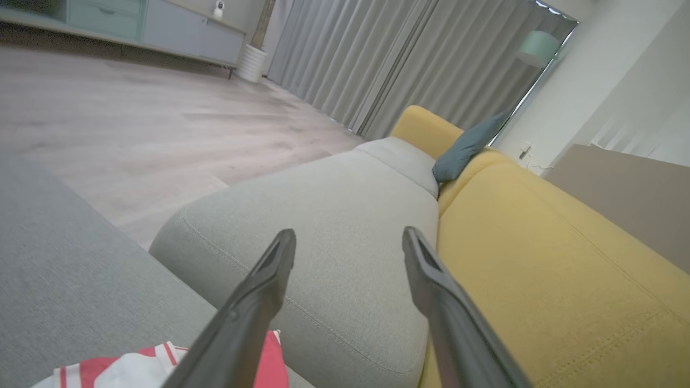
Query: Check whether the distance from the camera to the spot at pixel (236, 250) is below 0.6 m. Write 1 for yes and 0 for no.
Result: 1
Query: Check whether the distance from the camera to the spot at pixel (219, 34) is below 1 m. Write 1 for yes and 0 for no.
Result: 0
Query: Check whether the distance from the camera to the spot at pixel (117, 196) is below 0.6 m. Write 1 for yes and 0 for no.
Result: 0
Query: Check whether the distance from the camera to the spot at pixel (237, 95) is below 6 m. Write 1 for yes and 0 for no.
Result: 1
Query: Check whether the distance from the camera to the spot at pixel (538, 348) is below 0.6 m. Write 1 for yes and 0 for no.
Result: 1
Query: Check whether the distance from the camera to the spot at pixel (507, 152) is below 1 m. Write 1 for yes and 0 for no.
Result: 0
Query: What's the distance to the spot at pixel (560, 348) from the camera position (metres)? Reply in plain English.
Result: The distance between the lens and the spot at pixel (560, 348) is 0.29 m.
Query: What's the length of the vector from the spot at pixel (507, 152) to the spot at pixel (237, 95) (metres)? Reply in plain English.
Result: A string stretched from the spot at pixel (507, 152) to the spot at pixel (237, 95) would measure 2.41 m.
